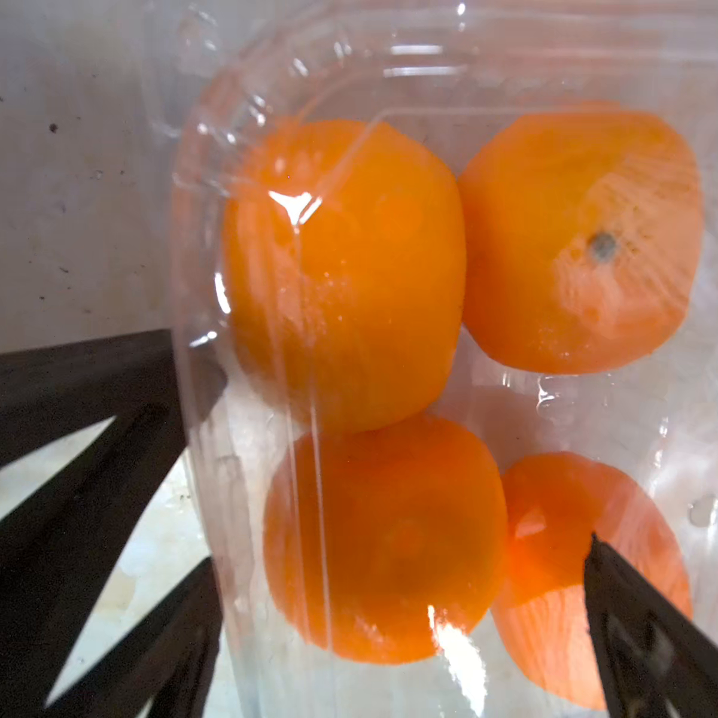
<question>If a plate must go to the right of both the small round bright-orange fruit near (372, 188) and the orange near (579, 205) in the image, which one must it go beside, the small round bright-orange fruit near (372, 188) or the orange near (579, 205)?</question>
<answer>the orange</answer>
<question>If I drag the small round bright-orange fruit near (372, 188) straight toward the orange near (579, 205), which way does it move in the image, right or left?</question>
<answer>right</answer>
